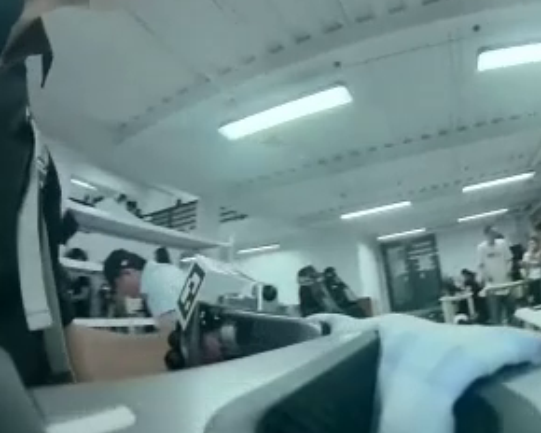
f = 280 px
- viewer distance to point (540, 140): 2619 millimeters.
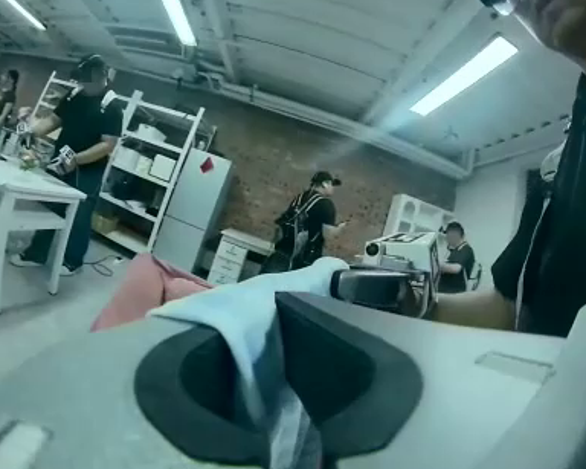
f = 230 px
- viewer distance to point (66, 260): 1389 millimeters.
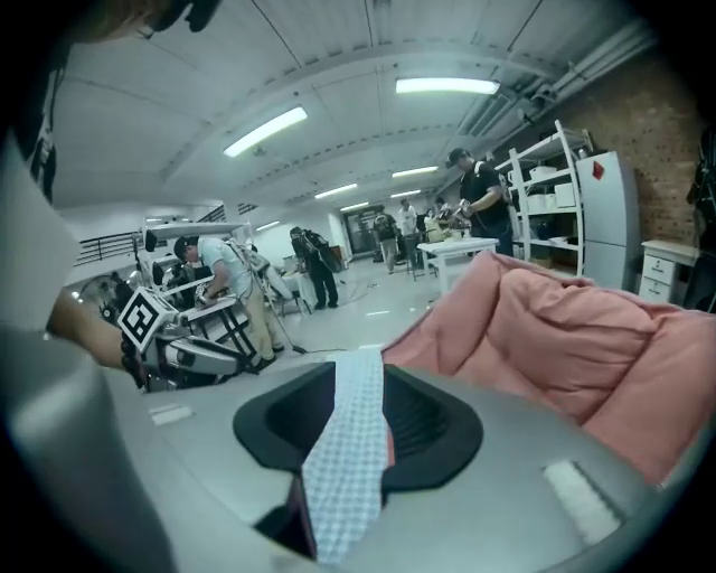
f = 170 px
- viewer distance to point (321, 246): 2549 millimeters.
